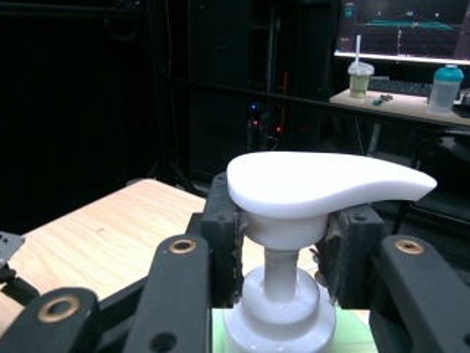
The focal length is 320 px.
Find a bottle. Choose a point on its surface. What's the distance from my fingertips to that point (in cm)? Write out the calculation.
Where the fingertips would meet: pixel (275, 194), depth ≈ 11.2 cm
Bottle: pixel (448, 75), depth ≈ 107.2 cm
Ahead = object depth − fingertip depth = 107.2 − 11.2 = 96.0 cm
Right of the fingertips ≈ 66.1 cm
Down from the fingertips ≈ -34.6 cm
Distance = √(ahead² + right² + down²) = √(96.0² + 66.1² + (-34.6)²) = 121.6 cm
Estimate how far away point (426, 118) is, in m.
1.06
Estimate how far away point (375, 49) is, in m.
1.48
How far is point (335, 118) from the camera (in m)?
2.15
